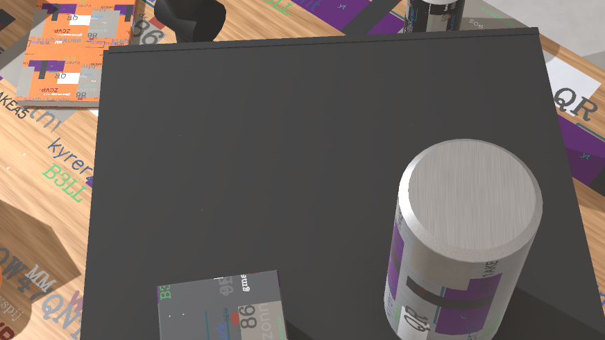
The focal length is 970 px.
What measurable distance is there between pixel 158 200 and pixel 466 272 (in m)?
0.220

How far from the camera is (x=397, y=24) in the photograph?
1.321m

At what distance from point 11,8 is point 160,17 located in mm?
297

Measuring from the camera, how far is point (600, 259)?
1.125 metres

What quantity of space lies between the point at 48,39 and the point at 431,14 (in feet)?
1.661

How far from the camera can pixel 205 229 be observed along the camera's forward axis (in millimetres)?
574

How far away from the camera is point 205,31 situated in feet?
3.807

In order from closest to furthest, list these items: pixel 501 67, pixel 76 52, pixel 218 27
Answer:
1. pixel 501 67
2. pixel 218 27
3. pixel 76 52

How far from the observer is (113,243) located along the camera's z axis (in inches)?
22.43

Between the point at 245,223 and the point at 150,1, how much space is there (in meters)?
0.837

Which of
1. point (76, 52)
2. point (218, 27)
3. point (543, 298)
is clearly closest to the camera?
point (543, 298)

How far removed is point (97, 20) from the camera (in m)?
1.311

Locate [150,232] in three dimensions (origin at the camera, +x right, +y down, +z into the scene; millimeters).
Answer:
(-90, 37, 574)

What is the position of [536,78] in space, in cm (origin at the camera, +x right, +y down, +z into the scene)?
(15.3, -6.0, 63.2)

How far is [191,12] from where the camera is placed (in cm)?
113.5

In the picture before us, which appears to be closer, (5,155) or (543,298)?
(543,298)

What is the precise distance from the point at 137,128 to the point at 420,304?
0.755 feet

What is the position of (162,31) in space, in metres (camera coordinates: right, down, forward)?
(-0.190, -0.188, 1.320)

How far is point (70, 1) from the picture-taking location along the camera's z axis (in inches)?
52.39

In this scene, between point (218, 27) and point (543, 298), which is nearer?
point (543, 298)

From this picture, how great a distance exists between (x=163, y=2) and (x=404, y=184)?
0.765 metres

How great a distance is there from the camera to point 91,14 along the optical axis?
131.7cm
